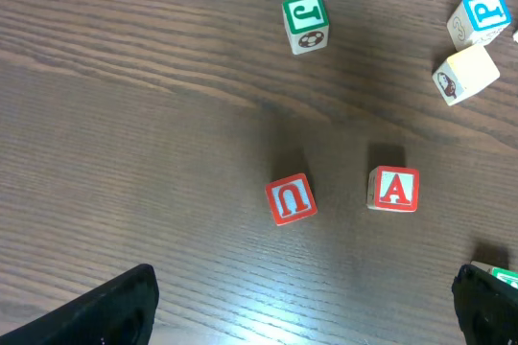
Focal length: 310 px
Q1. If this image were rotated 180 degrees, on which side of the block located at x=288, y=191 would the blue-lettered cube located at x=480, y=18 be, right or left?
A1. Left.

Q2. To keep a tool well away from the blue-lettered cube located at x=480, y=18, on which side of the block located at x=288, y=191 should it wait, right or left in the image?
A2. Left.

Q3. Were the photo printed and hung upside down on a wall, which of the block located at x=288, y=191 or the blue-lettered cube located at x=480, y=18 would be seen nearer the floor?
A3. The blue-lettered cube.

